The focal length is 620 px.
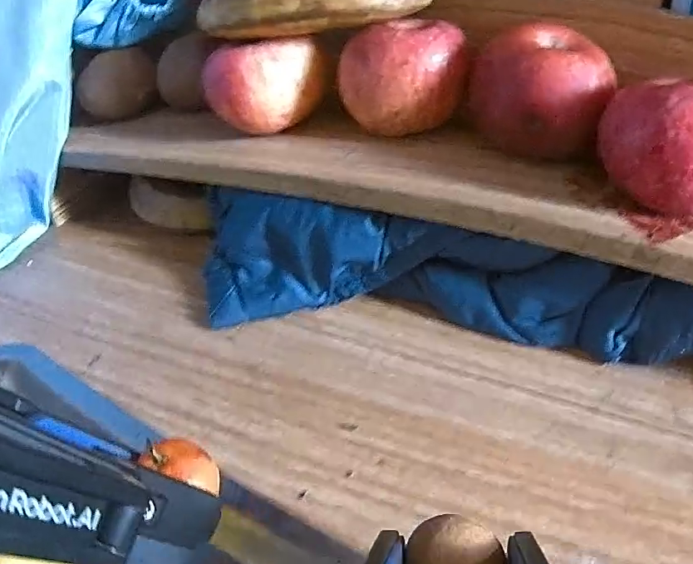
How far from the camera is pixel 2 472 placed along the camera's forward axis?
12.3cm

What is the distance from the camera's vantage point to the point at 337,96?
0.351m

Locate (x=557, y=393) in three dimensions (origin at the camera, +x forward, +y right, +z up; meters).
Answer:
(0.249, 0.089, -0.046)

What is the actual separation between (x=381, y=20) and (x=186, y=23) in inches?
6.69

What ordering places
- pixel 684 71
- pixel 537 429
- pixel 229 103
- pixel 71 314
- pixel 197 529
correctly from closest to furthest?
pixel 197 529 → pixel 537 429 → pixel 684 71 → pixel 229 103 → pixel 71 314

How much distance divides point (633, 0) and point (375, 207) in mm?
171

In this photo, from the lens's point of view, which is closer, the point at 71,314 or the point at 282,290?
the point at 282,290

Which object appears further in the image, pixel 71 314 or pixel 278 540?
pixel 71 314

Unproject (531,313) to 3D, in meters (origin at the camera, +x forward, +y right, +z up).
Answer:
(0.269, 0.082, -0.013)

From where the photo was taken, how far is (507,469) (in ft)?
0.728

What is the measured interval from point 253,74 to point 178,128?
8.8 centimetres

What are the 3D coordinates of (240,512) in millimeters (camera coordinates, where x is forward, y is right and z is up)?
(208, -40, -79)

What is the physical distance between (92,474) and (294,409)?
0.424 ft

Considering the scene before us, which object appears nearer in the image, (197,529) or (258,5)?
(197,529)

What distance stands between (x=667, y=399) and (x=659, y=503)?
0.055 m

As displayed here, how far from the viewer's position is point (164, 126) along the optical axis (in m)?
0.375

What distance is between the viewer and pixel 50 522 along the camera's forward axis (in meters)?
0.135

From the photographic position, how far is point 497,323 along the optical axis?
27.7 centimetres

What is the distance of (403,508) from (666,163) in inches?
6.41

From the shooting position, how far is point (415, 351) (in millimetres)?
281

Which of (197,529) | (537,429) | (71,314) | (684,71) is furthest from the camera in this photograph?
(71,314)

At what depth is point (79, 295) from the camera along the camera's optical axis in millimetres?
361

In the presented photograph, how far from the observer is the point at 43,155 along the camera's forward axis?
383 millimetres
